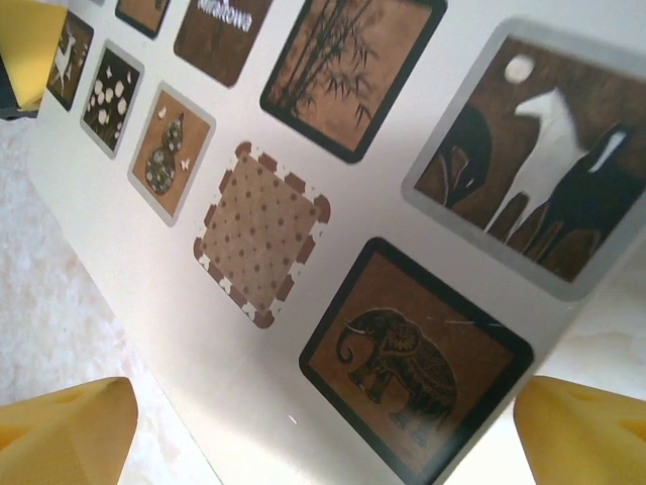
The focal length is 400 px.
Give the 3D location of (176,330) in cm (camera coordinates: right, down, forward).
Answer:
(-4.7, 2.7, 12.7)

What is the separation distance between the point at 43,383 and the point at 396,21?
444 millimetres

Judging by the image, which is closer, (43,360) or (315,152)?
(315,152)

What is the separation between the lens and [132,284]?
14.4 cm

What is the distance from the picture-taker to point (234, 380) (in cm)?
11.1

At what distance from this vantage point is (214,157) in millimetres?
120

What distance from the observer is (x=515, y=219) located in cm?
7.1

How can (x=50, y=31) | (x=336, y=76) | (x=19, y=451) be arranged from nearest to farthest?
(x=19, y=451) < (x=336, y=76) < (x=50, y=31)

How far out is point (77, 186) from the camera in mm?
173

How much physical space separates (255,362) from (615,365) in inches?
4.60

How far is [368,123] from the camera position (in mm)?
89

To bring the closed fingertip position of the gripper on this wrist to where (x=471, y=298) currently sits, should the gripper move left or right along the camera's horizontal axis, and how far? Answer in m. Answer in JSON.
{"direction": "right", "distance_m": 0.027}

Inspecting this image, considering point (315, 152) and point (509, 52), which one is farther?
point (315, 152)

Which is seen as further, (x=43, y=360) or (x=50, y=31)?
(x=43, y=360)

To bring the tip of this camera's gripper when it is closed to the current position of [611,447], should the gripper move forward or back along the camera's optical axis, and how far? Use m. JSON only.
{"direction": "back", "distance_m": 0.029}

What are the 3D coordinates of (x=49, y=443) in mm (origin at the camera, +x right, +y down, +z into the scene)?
(-46, 33, 66)

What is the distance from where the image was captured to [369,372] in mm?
86

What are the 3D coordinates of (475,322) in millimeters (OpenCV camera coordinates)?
(29, 14, 74)

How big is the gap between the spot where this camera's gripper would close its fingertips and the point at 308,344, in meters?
0.013

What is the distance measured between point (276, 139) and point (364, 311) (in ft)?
0.167

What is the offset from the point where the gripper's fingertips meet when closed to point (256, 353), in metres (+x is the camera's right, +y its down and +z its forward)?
(-0.018, -0.007, 0.013)

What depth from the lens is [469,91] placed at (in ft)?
0.252

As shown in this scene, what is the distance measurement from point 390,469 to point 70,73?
0.685ft

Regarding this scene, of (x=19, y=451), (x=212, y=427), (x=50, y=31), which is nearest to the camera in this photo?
(x=19, y=451)

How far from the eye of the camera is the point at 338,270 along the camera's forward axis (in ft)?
0.302

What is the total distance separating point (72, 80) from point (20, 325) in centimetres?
35.2

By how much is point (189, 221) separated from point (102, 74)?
0.294 ft
